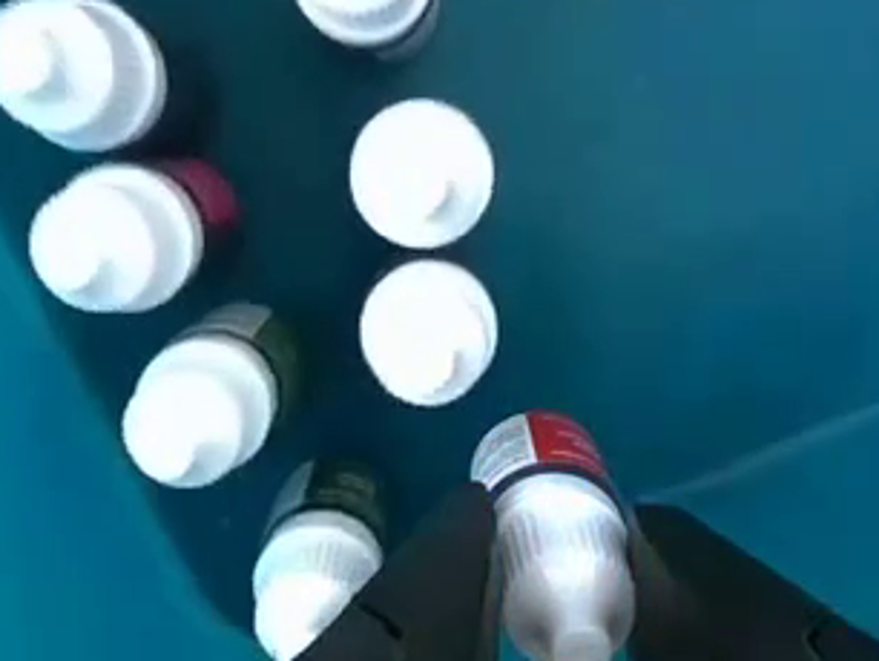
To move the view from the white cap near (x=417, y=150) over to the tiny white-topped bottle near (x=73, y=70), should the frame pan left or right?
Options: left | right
left
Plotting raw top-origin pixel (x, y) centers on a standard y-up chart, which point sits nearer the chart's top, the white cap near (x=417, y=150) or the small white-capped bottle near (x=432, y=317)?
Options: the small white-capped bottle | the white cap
the small white-capped bottle
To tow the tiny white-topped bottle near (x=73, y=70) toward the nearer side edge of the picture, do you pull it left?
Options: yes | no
yes
